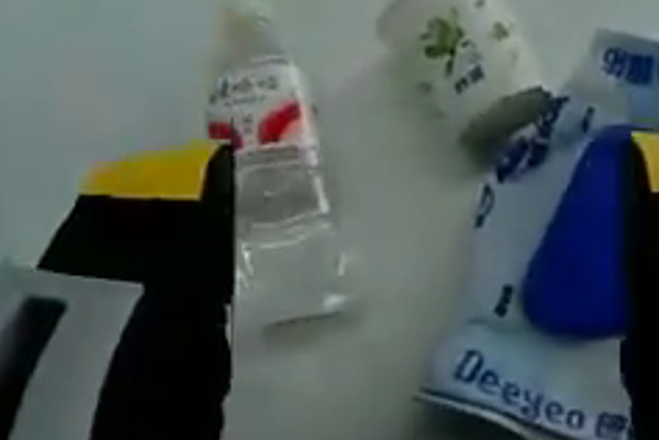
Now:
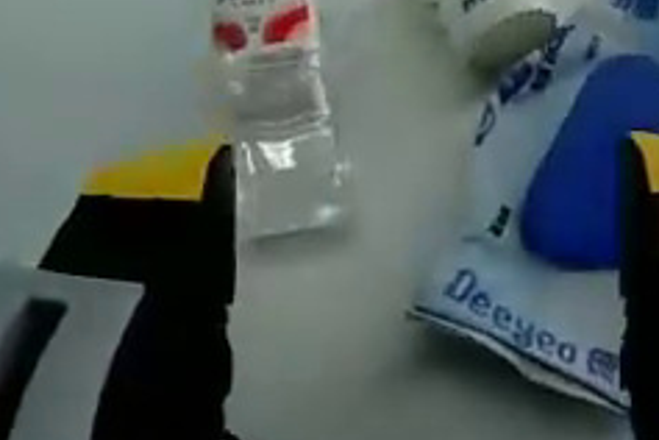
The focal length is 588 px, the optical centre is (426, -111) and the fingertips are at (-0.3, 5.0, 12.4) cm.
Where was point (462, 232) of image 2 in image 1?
[468, 315]
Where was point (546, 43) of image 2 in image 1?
[540, 116]
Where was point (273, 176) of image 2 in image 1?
[276, 269]
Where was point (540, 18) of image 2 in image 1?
[534, 95]
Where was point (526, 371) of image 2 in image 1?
out of view
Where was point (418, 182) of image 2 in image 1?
[420, 267]
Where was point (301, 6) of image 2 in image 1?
[293, 104]
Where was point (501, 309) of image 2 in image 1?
[509, 386]
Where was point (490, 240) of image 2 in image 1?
[495, 321]
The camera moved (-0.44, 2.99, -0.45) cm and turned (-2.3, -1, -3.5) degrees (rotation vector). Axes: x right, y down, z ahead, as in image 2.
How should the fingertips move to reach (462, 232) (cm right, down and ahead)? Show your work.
Same point in image 1: (468, 315)
Lens distortion: too large to triangulate
Depth by eye: about 19.8 cm
Right of the camera: about 1.4 cm
Down from the camera: about 13.1 cm
Offset = (right, down, depth) - fingertips = (1.4, 13.1, 19.8) - (-0.3, 5.0, 12.4) = (1.7, 8.1, 7.4) cm
If I closed now, would that point be between the fingertips? no
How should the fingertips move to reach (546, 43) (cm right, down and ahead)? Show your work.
Same point in image 1: (540, 116)
Lens distortion: too large to triangulate
Depth by eye: about 28.7 cm
Right of the camera: about 6.1 cm
Down from the camera: about 7.8 cm
Offset = (right, down, depth) - fingertips = (6.1, 7.8, 28.7) - (-0.3, 5.0, 12.4) = (6.4, 2.8, 16.3) cm
If I closed now, would that point be between the fingertips? no
